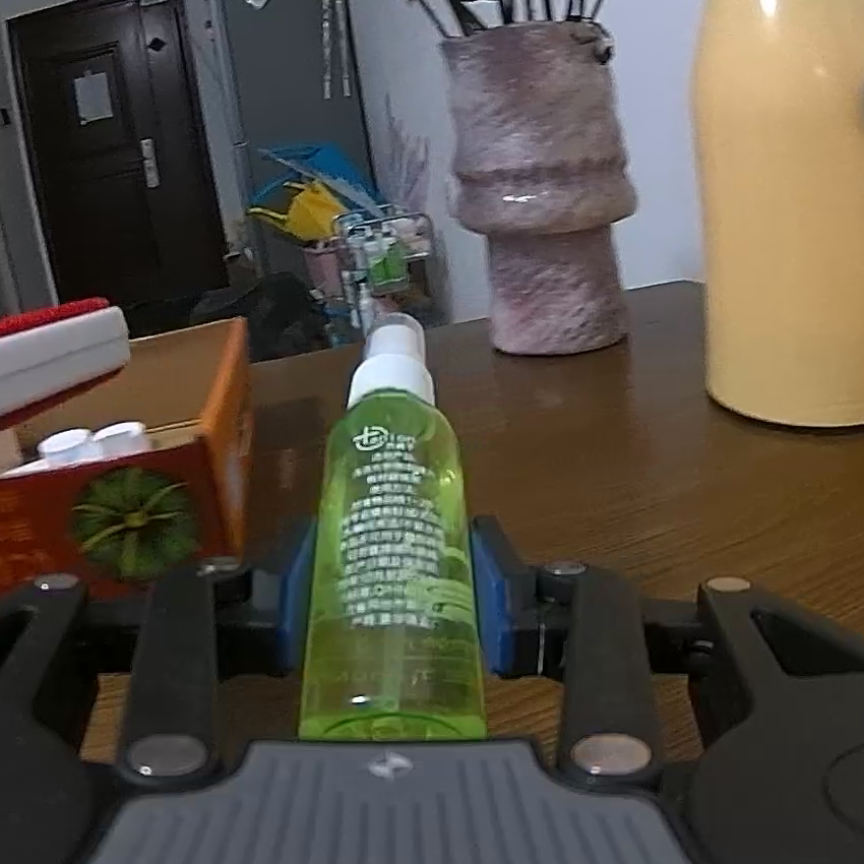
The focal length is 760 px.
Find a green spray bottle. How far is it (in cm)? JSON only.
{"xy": [392, 645], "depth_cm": 10.9}
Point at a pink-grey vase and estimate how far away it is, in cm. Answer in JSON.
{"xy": [540, 164], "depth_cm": 49.8}
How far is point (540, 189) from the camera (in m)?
0.506
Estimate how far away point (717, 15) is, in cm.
35.2
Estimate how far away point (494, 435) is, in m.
0.439
